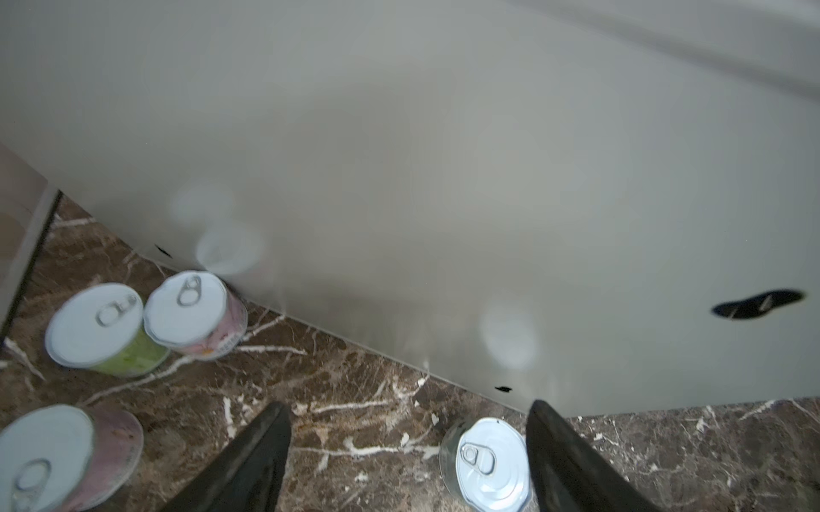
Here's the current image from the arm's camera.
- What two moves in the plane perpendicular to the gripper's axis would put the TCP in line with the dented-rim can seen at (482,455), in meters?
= 0.072 right; 0.184 down
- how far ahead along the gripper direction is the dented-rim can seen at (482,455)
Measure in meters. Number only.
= 0.097
